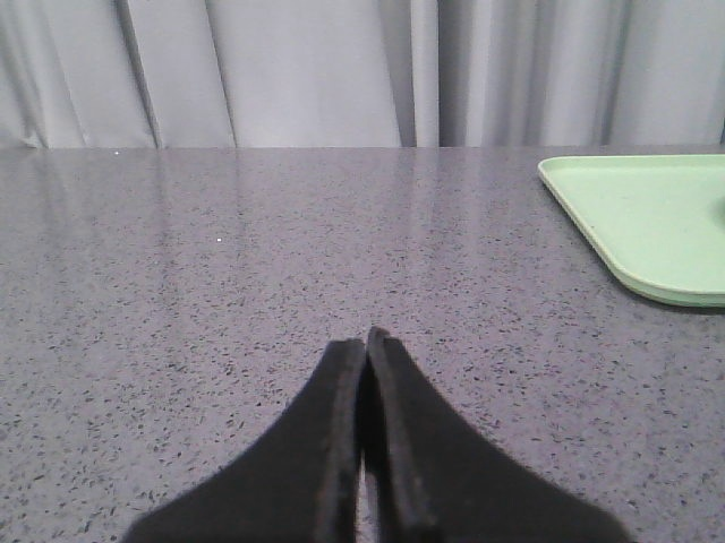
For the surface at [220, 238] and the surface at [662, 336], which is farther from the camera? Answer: Of the surface at [220, 238] and the surface at [662, 336], the camera is farther from the surface at [220, 238].
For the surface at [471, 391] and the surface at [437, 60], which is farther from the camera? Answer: Of the surface at [471, 391] and the surface at [437, 60], the camera is farther from the surface at [437, 60].
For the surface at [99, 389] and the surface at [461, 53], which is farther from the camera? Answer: Of the surface at [99, 389] and the surface at [461, 53], the camera is farther from the surface at [461, 53].
